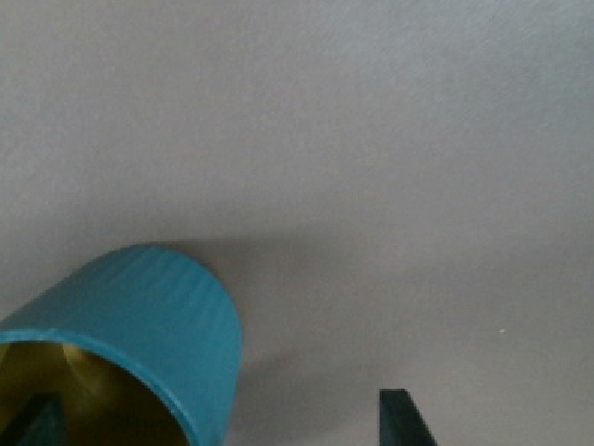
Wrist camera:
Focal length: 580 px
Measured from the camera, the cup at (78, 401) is 224 millimeters away.
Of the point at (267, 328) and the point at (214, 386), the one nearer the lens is the point at (214, 386).
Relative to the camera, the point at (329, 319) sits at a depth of 230 millimeters.
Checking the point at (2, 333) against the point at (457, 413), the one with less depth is the point at (2, 333).
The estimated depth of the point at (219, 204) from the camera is 222 millimeters.
